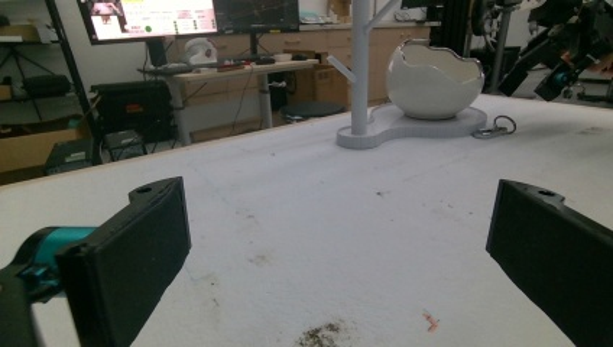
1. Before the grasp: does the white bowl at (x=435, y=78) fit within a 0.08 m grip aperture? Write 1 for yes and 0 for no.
0
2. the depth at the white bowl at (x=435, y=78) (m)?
0.401 m
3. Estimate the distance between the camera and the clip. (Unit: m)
0.414 m
